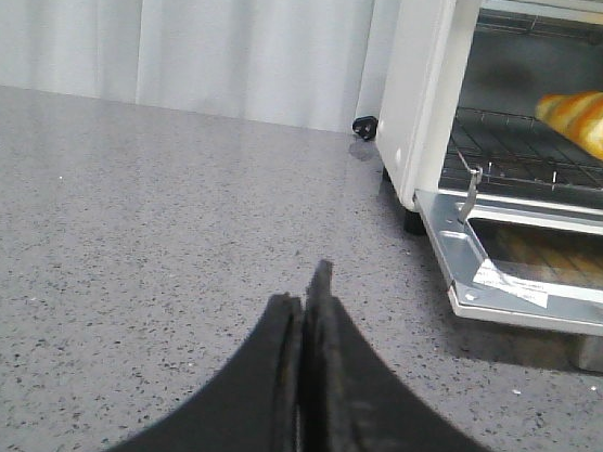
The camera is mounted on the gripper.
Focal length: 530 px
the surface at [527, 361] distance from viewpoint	29.0 centimetres.
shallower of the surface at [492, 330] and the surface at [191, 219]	The surface at [492, 330].
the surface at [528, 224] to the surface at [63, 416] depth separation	16.8 centimetres.
